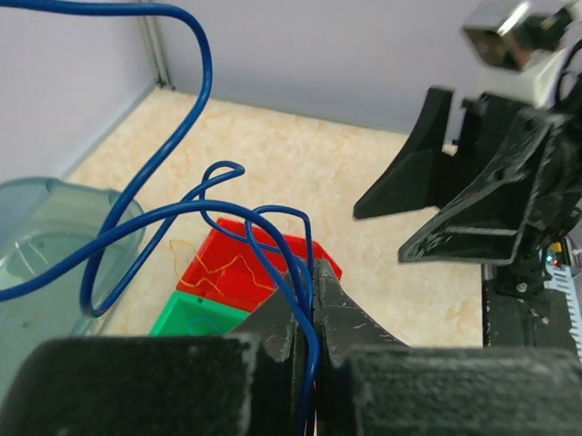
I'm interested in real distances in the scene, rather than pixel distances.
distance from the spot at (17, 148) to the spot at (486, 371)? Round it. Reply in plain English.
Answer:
The distance is about 75cm.
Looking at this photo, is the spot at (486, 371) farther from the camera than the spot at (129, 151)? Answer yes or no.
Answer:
No
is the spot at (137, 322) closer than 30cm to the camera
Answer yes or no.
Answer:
No
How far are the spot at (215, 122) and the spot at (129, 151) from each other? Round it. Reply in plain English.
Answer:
That's roughly 18cm.
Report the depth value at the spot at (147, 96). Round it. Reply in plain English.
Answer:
Its depth is about 88cm.
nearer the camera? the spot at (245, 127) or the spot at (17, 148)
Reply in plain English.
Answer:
The spot at (17, 148) is the nearer one.
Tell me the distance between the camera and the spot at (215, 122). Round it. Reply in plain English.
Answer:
81cm from the camera.
